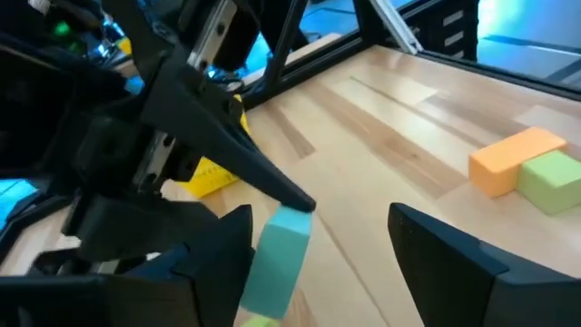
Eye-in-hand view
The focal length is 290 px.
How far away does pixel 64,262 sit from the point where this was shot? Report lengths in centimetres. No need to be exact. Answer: 13 centimetres
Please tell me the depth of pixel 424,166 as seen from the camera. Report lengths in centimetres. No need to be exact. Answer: 29 centimetres
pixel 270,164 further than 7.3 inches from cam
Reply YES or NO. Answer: NO
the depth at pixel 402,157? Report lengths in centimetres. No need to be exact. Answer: 31 centimetres
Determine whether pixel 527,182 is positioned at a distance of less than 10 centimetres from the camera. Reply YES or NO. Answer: NO
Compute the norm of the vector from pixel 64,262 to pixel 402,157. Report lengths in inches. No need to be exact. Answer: 11 inches
